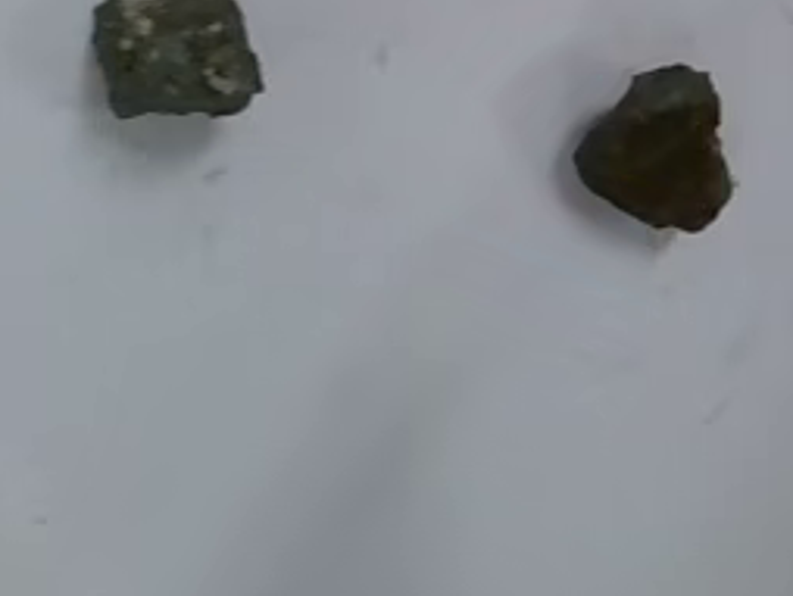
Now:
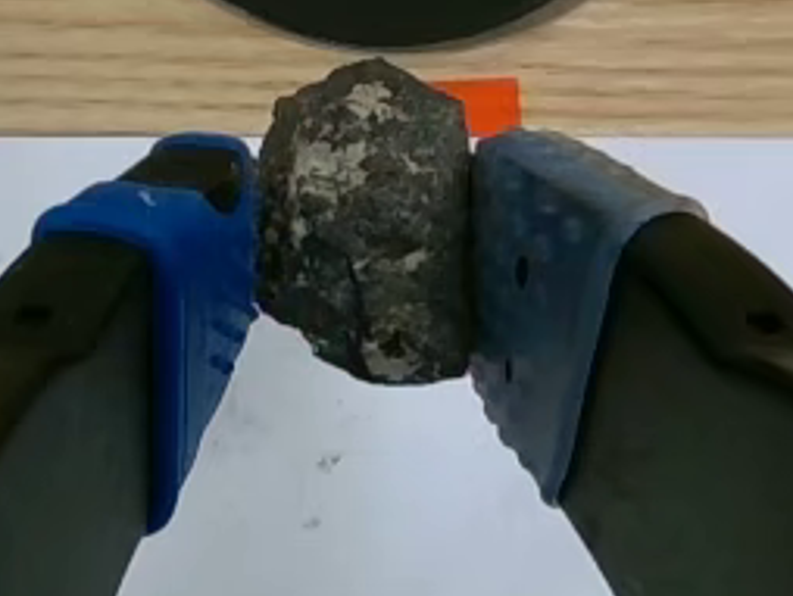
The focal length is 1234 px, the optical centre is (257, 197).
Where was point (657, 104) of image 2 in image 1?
out of view
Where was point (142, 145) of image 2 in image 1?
out of view
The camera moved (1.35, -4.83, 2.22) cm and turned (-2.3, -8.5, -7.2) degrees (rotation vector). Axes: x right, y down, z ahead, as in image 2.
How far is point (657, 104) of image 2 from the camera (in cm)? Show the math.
Same point in image 1: out of view, so can't triangulate
Depth by eye ≈ 17.1 cm
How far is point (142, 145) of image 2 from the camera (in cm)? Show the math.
Same point in image 1: out of view, so can't triangulate
Depth by eye ≈ 16.9 cm
